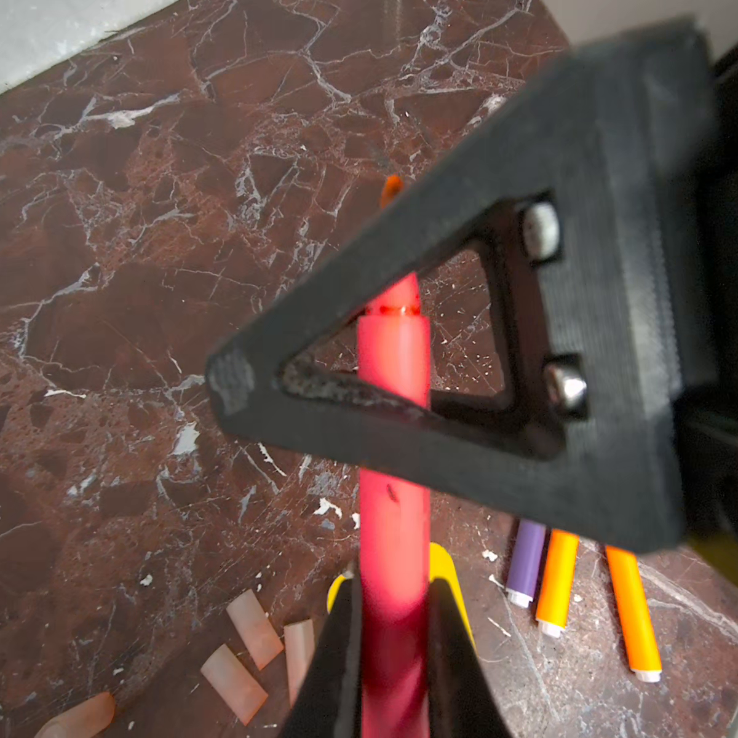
Q: To move the view from the orange pen at (652, 667) over to the red pen at (394, 329), should the camera pan left or right?
A: left
Q: Suppose a hand passes sideways just in front of the lens, blocking the red pen at (394, 329) later than the orange pen at (652, 667). From which side, right or left, did it enter?
A: right
Q: With image rows numbered from the top starting at zero, is the row number of the red pen at (394, 329) smaller than that of the orange pen at (652, 667)?
A: yes
Q: If the orange pen at (652, 667) and the red pen at (394, 329) swapped places, would the orange pen at (652, 667) look bigger to the camera afterward?
A: yes
Q: A curtain is raised over the photo from its bottom edge. Which of the orange pen at (652, 667) or the red pen at (394, 329) gets covered first?
A: the orange pen
